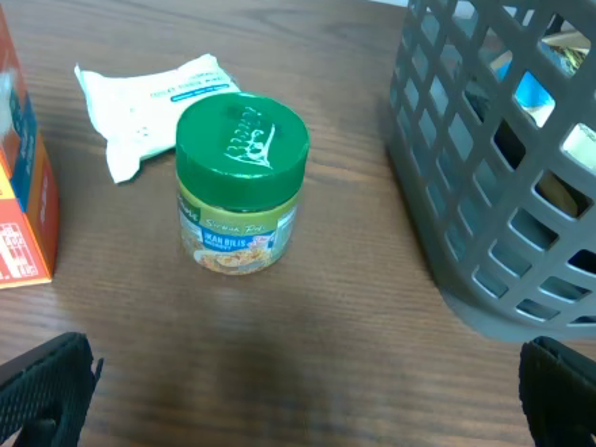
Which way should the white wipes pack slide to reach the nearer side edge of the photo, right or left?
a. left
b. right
a.
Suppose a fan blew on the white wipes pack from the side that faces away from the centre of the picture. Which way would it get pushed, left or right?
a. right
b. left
a.
